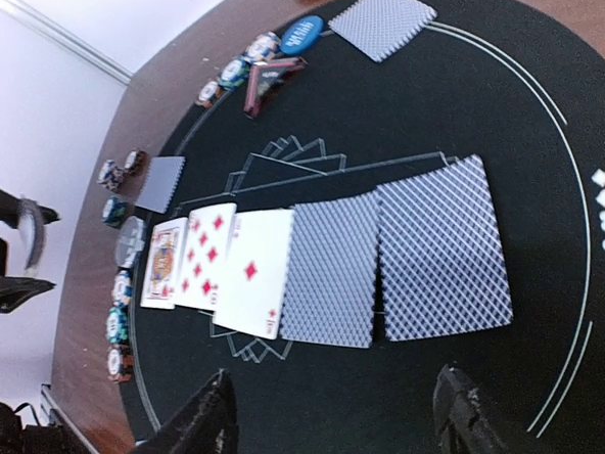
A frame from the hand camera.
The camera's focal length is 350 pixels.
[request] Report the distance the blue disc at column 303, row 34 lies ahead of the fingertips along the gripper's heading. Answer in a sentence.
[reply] Looking down the gripper's axis, the fingertips are behind the blue disc at column 303, row 34 by 27.8 cm.
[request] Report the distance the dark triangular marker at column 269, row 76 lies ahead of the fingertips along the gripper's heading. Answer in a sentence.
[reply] Looking down the gripper's axis, the fingertips are behind the dark triangular marker at column 269, row 76 by 25.5 cm.
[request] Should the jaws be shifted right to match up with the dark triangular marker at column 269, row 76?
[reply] No
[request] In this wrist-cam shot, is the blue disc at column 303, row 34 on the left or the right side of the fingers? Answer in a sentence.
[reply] To reach the blue disc at column 303, row 34, the hand has to go left.
